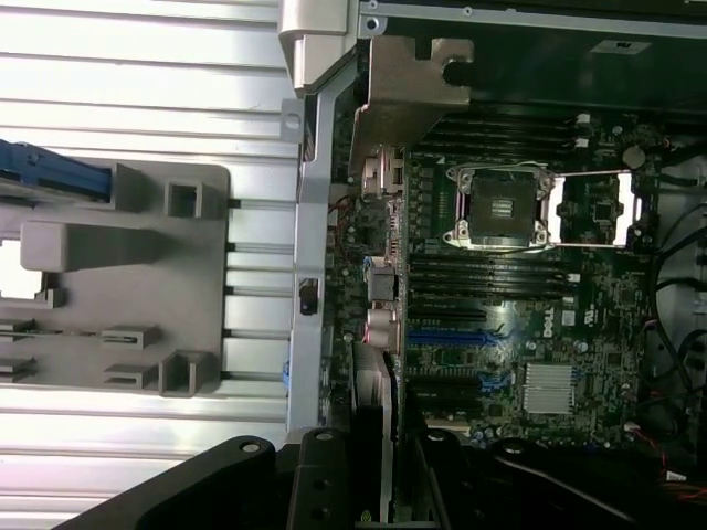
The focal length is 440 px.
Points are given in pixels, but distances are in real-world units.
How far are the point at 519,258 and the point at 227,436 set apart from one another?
313 mm

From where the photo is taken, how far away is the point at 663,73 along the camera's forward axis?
299 millimetres

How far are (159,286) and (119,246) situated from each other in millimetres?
79

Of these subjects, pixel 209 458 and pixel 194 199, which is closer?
pixel 209 458

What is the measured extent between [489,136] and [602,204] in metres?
0.118

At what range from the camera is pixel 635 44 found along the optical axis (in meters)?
0.260

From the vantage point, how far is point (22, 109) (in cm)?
38.7

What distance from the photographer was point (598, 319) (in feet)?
1.276

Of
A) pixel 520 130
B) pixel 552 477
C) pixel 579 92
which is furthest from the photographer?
pixel 520 130

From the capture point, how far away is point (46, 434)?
401 mm

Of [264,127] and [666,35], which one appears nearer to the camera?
[666,35]

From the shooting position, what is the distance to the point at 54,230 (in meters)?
0.249

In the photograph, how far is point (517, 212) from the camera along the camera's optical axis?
14.93 inches

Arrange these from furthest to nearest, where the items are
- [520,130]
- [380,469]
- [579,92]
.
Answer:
[520,130] > [579,92] > [380,469]

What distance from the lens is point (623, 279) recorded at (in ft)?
1.273

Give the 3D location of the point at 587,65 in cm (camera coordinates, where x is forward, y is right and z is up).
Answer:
(29.4, 16.0, 14.0)

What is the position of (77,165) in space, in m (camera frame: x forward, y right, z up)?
(0.310, -0.198, 0.076)

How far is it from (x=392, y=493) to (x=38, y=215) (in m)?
0.408

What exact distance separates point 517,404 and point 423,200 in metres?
0.202

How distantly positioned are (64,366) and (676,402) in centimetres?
55.1

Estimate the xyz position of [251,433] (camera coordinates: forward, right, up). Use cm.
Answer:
(40.4, -9.4, -15.2)

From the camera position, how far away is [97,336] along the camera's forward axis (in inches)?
14.80

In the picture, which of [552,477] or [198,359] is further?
[198,359]
